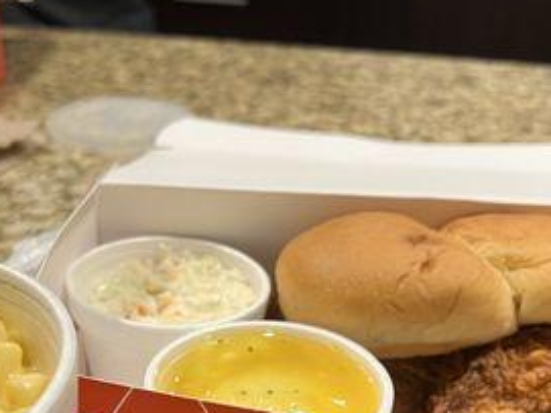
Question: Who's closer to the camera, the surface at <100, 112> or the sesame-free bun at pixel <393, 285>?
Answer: sesame-free bun at pixel <393, 285>

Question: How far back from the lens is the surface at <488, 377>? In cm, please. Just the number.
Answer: 46.8

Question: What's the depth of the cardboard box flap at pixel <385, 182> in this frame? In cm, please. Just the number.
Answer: 52.9

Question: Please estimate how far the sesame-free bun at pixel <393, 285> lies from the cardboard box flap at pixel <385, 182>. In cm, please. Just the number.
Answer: 8.0

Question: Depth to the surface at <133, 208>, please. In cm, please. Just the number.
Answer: 52.1

